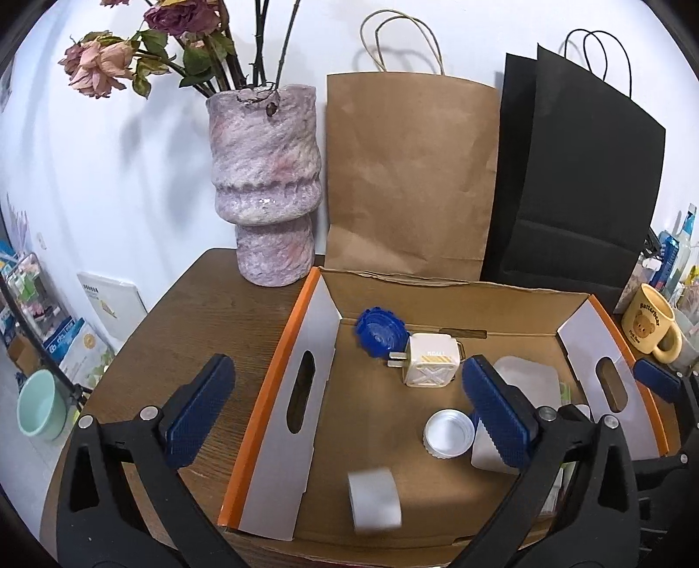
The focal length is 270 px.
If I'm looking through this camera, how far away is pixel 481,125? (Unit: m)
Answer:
0.234 m.
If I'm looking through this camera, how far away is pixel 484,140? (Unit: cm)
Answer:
24.2 cm.
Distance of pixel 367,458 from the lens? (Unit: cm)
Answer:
16.6 cm.
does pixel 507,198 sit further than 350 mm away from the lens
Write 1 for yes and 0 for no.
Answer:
0
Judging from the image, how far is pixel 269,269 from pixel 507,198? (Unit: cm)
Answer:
28.8 cm.
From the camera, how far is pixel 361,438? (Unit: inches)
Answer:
7.1 in.
